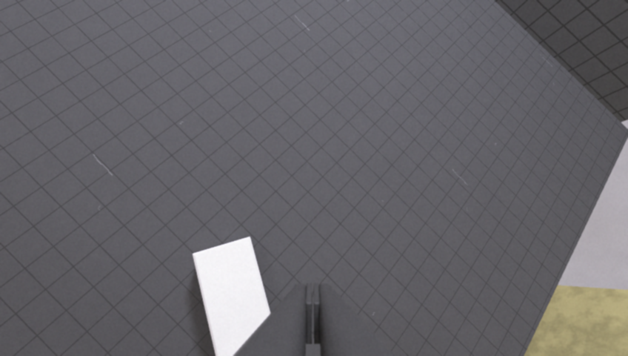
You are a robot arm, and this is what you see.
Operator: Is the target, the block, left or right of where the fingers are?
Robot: left
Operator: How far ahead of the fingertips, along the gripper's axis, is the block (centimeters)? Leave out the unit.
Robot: 4.9
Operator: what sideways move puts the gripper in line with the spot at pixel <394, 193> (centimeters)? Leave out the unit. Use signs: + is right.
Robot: 7.4
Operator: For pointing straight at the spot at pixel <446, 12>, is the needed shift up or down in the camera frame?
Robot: up
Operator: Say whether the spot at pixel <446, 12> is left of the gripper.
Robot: no
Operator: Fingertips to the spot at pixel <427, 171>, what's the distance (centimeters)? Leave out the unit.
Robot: 19.4
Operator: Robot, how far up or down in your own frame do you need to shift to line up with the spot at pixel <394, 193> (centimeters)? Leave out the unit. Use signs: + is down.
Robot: -4.1
